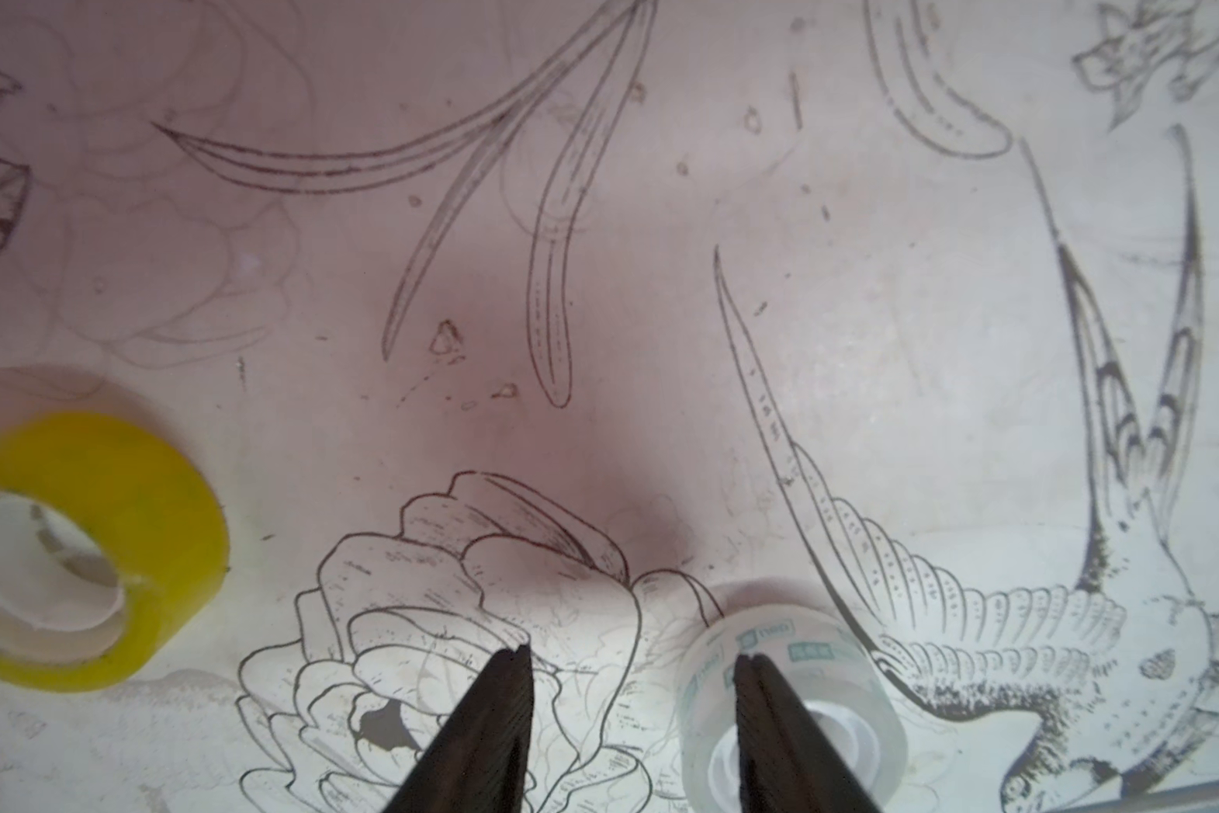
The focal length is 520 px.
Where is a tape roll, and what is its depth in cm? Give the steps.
Location: (109, 538)
Edges: (71, 412), (71, 690)
Size in pixels = 690 - 412 = 278 px
Actual size ≈ 5.0 cm
Depth = focal length * actual size / size in pixels = 520 * 5.0 / 278 = 9.4 cm
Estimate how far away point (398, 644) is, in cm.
11.9
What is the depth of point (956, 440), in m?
0.10
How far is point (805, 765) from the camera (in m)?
0.07
